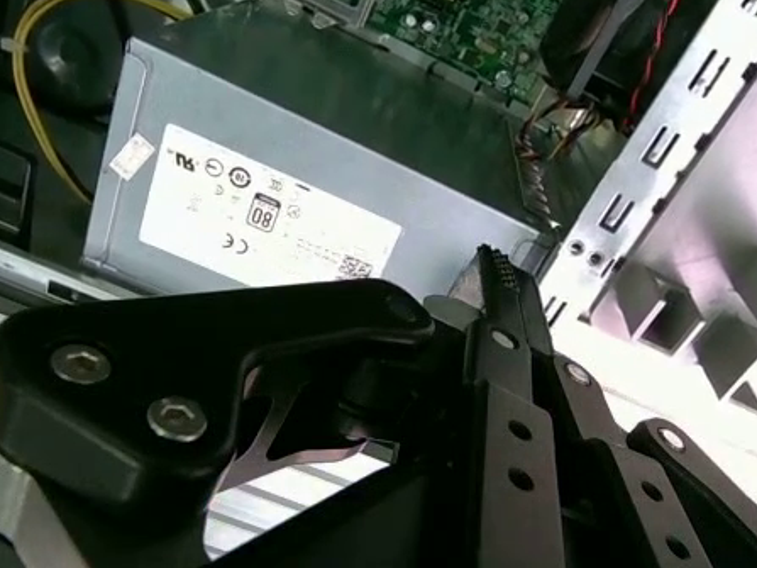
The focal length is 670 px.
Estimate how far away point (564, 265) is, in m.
0.206
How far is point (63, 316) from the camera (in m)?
0.083
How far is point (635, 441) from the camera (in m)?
0.118
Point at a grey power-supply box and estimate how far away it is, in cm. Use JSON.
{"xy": [280, 153], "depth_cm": 20.5}
